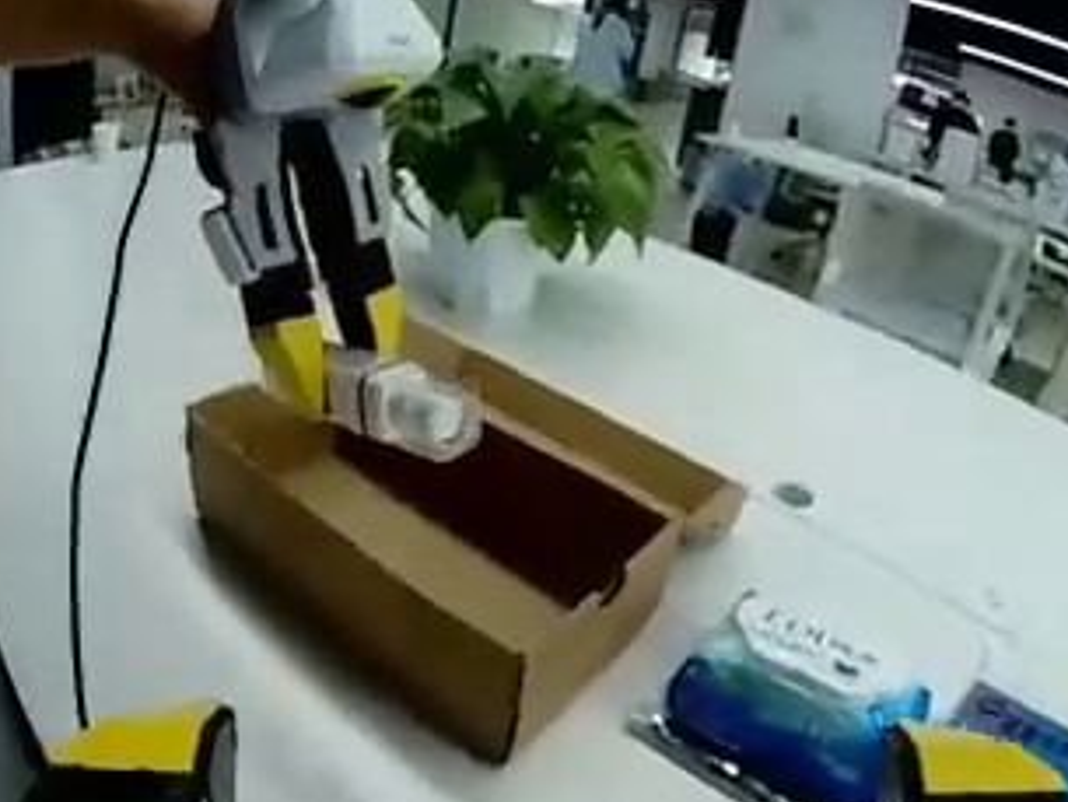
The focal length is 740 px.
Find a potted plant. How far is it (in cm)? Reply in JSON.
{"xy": [530, 166], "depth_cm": 78.9}
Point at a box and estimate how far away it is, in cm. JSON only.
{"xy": [484, 583], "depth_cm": 48.0}
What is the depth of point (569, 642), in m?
0.350
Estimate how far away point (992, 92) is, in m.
5.402
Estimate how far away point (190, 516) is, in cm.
48.0
